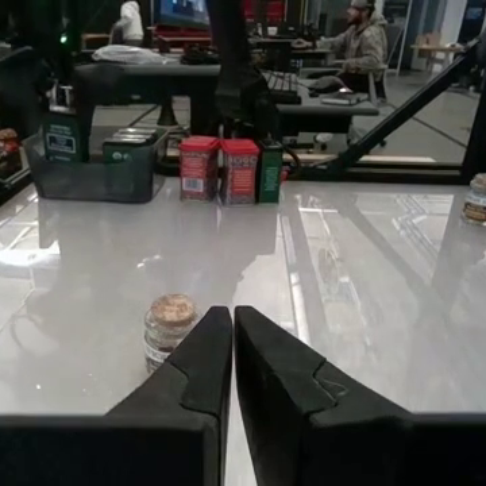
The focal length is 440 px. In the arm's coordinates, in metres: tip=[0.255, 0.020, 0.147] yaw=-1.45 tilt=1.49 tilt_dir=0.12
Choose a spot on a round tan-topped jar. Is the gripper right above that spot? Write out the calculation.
Round tan-topped jar: at (172, 328)
Where the gripper would land: below the picture
Gap right in the picture ≈ -0.022 m
Gap up in the picture ≈ 0.140 m
Picture right, in the arm's axes = (cos(yaw), sin(yaw)) = (cos(-1.45), sin(-1.45)) = (0.121, -0.993)
Picture up, in the arm's axes = (-sin(yaw), cos(yaw)) = (0.993, 0.121)
Move = gap right × picture right + gap up × picture up = -0.022 × (0.121, -0.993) + 0.140 × (0.993, 0.121) = (0.136, 0.039) m
New position = tip + move = (0.255, 0.020) + (0.136, 0.039) = (0.391, 0.059) m
Length of the move = √(0.136² + 0.039²) = 0.141 m
Lined up (within 0.02 m)? 0.141 ≥ 0.02, so no
